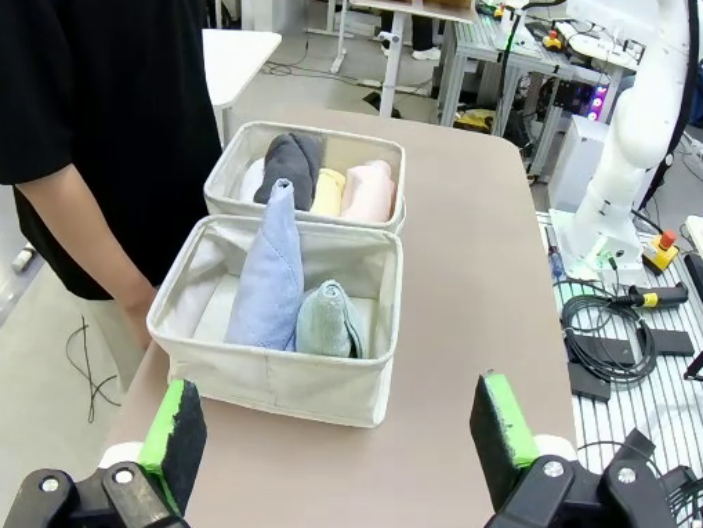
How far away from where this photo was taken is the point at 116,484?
0.298ft

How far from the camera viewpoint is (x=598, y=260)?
103.9 cm

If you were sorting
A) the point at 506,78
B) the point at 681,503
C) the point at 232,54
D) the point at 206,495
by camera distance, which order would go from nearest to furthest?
the point at 206,495 → the point at 681,503 → the point at 232,54 → the point at 506,78

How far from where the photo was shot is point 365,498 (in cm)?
53.3

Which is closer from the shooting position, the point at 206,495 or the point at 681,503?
the point at 206,495

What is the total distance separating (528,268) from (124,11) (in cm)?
73.3

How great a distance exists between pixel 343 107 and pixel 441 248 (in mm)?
2493

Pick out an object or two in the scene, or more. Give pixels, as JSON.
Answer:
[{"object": "white roll", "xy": [249, 180]}]

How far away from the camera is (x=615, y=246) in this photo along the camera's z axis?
101.3 centimetres

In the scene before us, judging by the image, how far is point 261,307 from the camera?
0.573m

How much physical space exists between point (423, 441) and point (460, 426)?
0.055 meters

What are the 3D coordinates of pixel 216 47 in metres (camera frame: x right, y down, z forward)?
(-0.426, -0.690, 1.450)

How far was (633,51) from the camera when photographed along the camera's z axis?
2.187 metres

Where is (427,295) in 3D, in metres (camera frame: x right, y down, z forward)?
(0.118, 0.048, 0.769)

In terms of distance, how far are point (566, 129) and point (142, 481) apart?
2.588m

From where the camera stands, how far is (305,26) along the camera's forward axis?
13.700 feet

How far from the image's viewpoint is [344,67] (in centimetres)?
365.9

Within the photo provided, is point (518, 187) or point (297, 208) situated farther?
point (518, 187)
